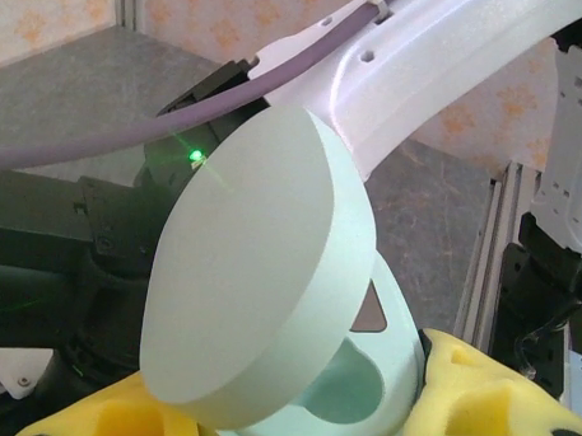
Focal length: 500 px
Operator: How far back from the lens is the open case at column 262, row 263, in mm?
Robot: 64 mm
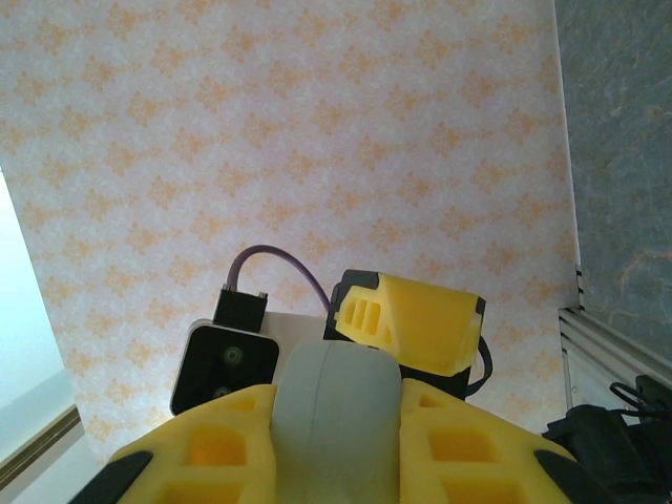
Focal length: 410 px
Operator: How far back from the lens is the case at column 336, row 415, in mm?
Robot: 73 mm
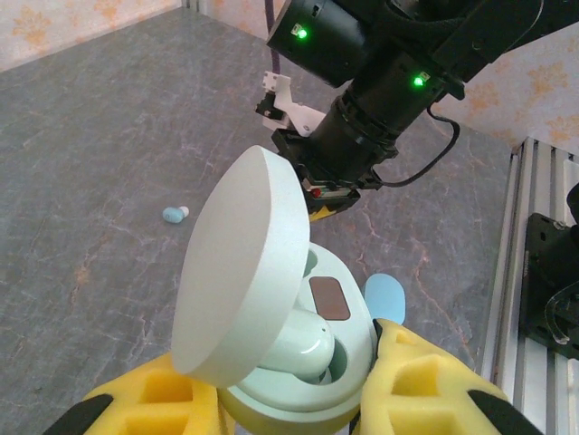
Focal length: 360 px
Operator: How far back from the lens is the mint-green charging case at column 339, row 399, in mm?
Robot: 69 mm
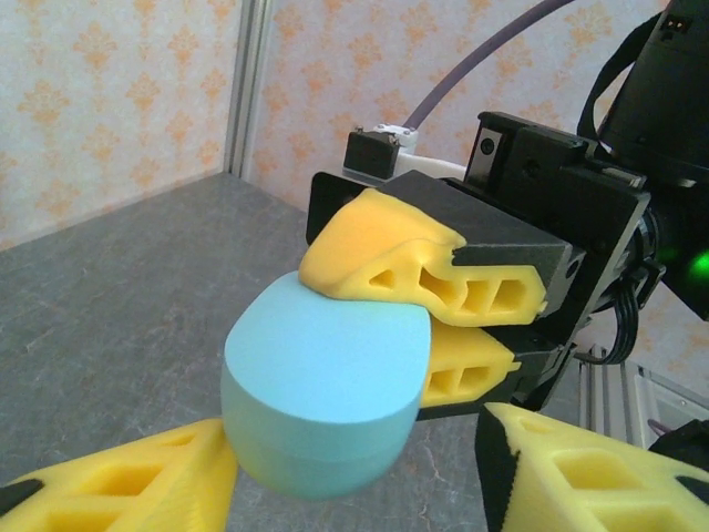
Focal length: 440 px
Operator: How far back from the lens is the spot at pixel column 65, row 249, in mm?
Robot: 551 mm
